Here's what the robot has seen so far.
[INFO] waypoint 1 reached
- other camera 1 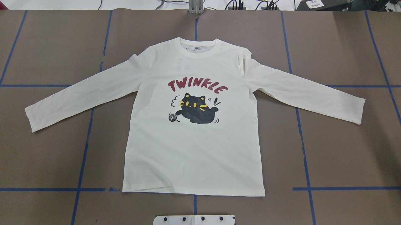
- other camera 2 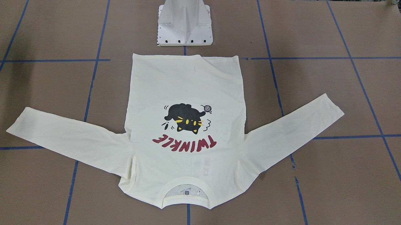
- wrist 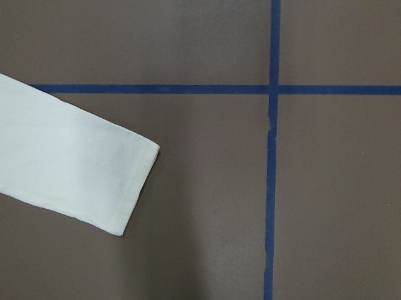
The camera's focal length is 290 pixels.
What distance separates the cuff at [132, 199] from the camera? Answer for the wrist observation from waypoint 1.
13.1in.
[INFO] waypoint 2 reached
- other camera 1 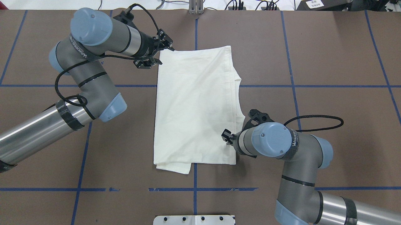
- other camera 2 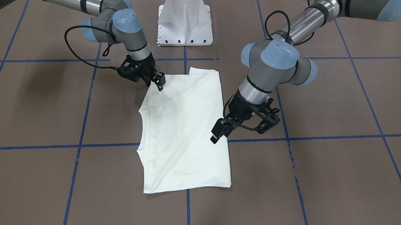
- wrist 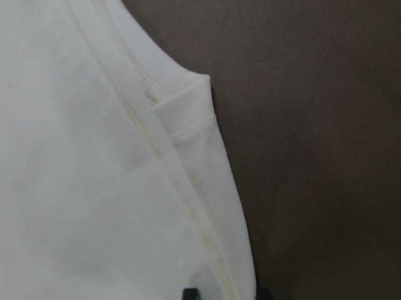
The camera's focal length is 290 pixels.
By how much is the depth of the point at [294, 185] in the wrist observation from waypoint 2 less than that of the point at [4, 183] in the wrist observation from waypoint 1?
7.5in.
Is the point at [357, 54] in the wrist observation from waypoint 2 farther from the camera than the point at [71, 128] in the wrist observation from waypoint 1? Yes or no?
No.
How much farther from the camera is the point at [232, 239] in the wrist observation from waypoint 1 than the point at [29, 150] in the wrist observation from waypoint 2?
6.0in.
